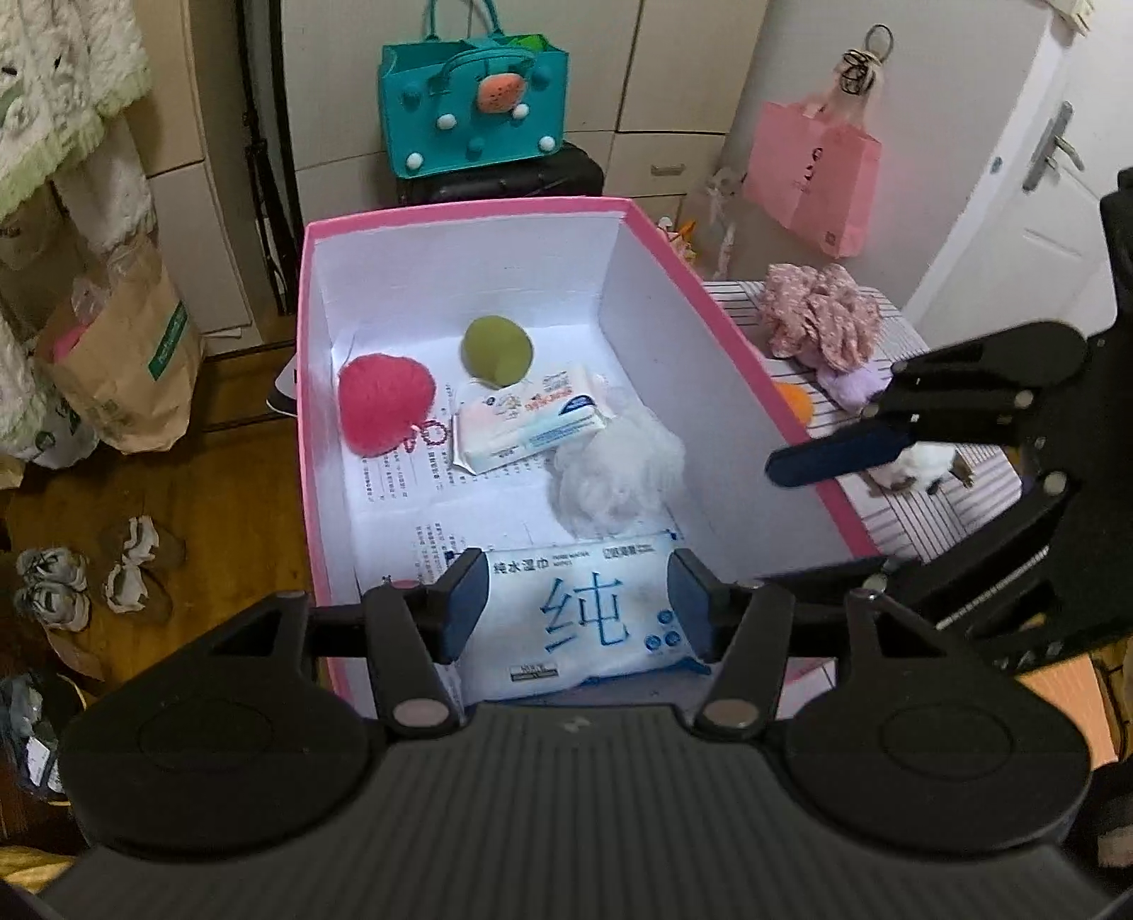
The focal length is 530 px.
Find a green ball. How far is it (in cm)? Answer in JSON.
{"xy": [496, 350], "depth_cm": 32.7}
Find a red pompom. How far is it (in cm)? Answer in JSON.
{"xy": [385, 403], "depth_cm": 27.9}
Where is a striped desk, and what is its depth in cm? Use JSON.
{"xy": [943, 509], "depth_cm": 34.8}
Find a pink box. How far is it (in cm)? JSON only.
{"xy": [715, 316], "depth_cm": 26.3}
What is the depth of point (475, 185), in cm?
78.0
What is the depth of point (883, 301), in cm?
52.5
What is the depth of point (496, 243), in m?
0.31
